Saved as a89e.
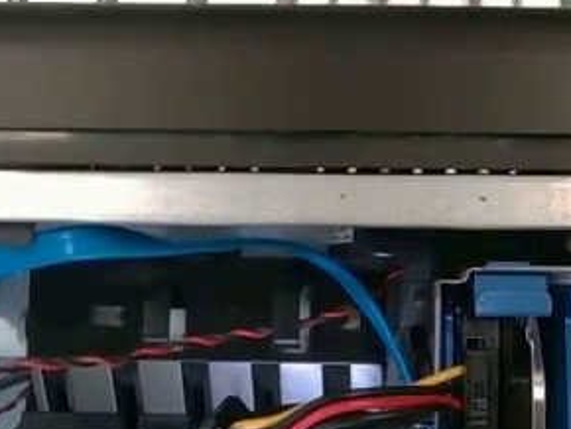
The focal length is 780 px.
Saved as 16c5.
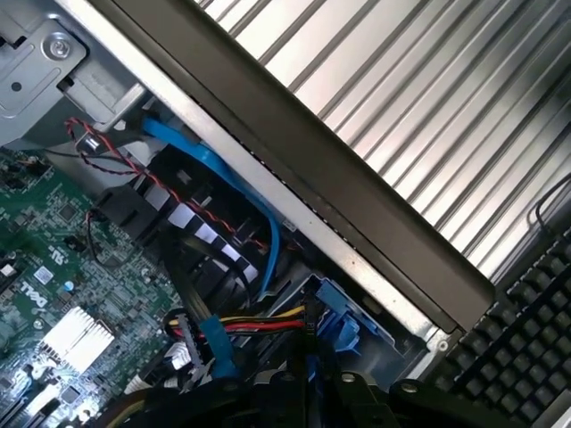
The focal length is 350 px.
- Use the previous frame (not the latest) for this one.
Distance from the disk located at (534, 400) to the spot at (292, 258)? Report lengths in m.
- Roughly 0.084 meters in a straight line.
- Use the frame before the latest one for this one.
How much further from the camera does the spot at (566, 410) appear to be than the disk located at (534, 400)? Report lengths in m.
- The spot at (566, 410) sits 0.028 meters further back.
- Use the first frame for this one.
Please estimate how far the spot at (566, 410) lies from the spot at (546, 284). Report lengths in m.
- Close to 0.050 meters.
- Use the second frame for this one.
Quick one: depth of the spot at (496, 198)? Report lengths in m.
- Estimated at 0.368 meters.
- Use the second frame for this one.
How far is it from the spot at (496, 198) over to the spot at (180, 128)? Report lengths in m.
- About 0.335 meters, straight-line.
